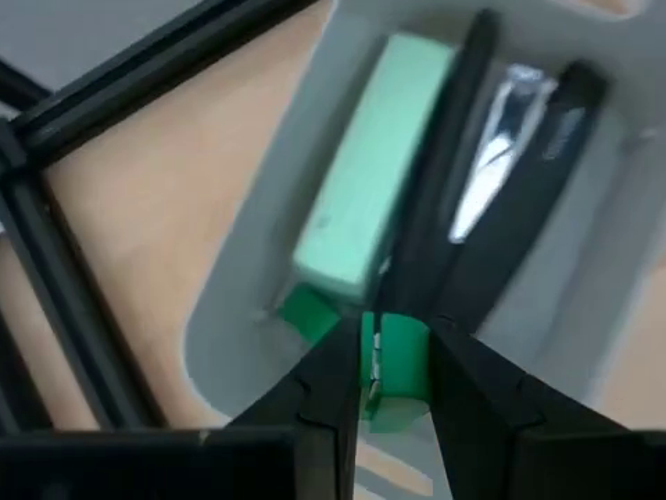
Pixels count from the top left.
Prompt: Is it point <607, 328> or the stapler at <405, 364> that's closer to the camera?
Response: Between point <607, 328> and the stapler at <405, 364>, the one more in the foreground is the stapler at <405, 364>.

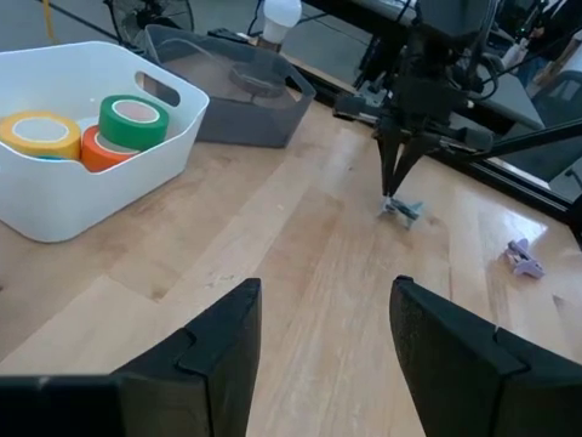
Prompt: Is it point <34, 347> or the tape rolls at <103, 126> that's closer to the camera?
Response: Between point <34, 347> and the tape rolls at <103, 126>, the one more in the foreground is point <34, 347>.

